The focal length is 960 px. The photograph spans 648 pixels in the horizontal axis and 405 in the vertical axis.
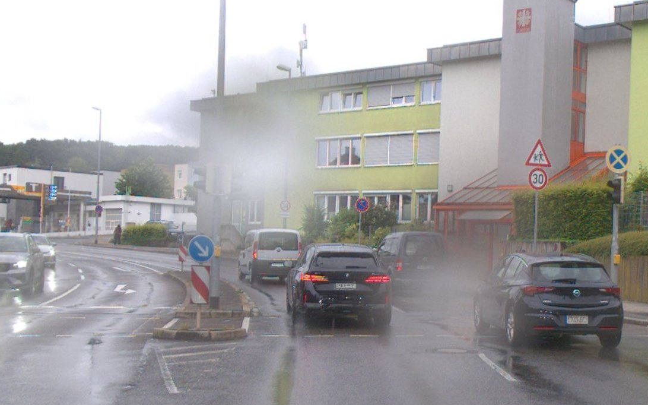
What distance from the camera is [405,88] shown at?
5544cm

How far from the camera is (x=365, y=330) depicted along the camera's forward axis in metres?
17.3

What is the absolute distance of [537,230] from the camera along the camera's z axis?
32944 mm

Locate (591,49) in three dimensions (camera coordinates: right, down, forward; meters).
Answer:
(12.52, -6.82, 44.25)

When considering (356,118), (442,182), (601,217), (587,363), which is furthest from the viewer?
(356,118)

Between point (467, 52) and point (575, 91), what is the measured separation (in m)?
7.00

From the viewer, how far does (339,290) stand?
17235mm

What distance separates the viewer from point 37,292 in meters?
27.4

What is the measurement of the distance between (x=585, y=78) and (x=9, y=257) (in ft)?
92.3

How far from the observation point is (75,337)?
15.4 m

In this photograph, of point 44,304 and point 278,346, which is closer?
point 278,346

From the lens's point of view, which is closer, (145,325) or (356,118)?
(145,325)

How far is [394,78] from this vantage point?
5559cm

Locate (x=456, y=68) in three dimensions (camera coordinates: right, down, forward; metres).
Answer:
(6.85, -6.62, 49.72)

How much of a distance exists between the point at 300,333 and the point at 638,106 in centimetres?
2725

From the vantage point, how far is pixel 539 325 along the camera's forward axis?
45.8 ft

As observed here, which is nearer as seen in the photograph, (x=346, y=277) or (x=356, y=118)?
(x=346, y=277)

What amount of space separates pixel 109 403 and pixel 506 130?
34774 millimetres

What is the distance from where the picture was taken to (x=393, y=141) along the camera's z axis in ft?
183

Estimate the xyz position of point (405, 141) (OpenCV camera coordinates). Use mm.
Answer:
(4714, -3333, 55172)

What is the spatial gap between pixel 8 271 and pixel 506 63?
24.2 metres

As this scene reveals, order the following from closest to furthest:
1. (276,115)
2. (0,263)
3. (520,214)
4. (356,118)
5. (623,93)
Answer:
(0,263) → (520,214) → (623,93) → (356,118) → (276,115)

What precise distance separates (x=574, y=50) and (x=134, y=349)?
3351cm
